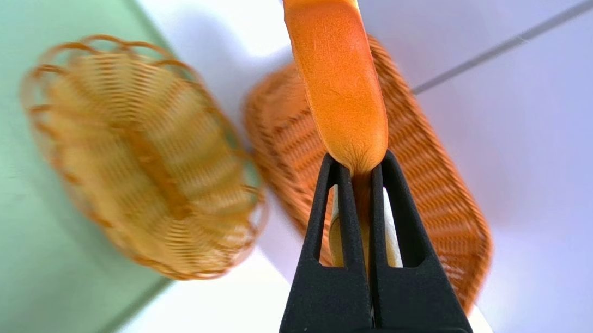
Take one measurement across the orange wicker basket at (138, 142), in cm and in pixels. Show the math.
True span ≈ 21.1 cm
Edge pixels: (71, 43), (224, 272)
Span in pixels = sqrt((224 - 71)^2 + (272 - 43)^2) = 275 px
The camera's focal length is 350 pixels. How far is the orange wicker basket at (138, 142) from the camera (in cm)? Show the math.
Distance from the camera = focal length * true span / span in pixels = 350 * 21.1 / 275 = 26.9 cm
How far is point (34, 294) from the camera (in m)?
0.222
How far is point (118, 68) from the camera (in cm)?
24.6
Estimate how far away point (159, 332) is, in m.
0.260
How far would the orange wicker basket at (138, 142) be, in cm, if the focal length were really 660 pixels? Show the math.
Distance from the camera = focal length * true span / span in pixels = 660 * 21.1 / 275 = 50.6 cm
